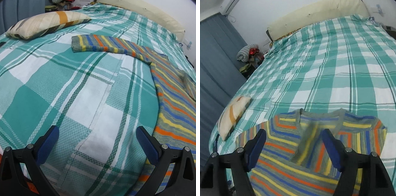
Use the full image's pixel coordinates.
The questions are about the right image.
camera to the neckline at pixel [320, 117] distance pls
11.6 inches
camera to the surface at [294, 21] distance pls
41.4 inches
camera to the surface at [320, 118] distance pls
11.6 inches
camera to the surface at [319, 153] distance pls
8.7 inches
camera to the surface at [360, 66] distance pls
14.5 inches
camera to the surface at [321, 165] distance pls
7.7 inches
